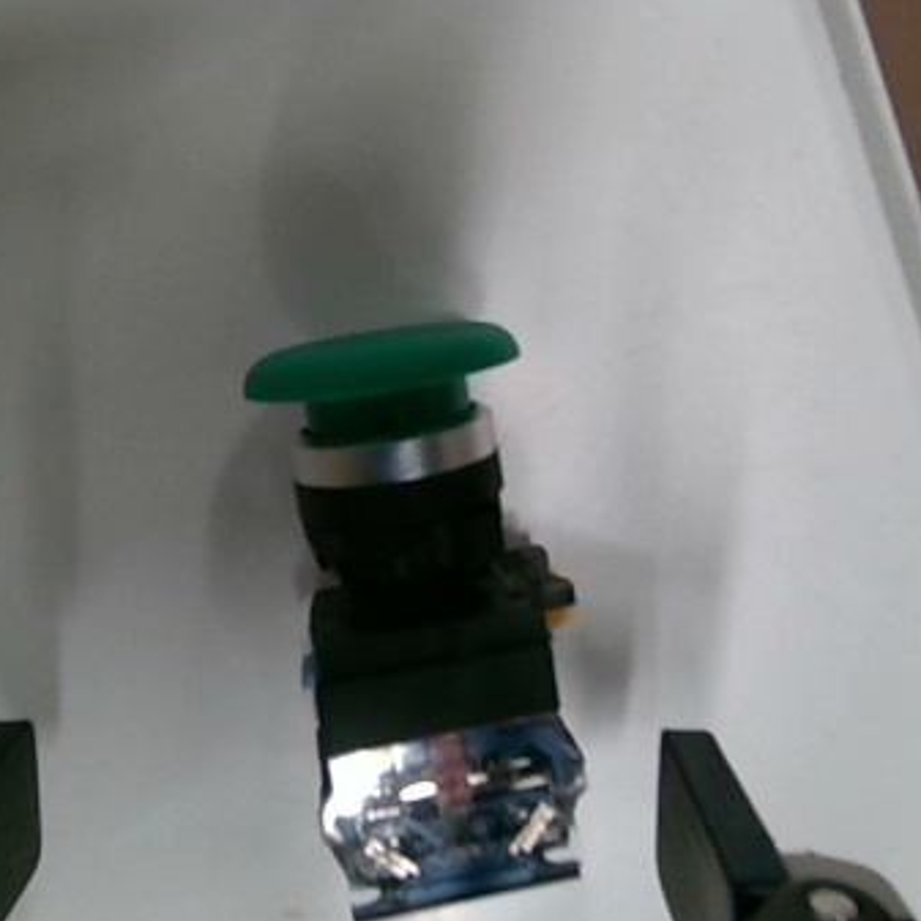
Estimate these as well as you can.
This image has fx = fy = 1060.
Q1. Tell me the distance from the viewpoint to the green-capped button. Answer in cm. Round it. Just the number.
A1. 14

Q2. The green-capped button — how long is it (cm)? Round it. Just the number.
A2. 3

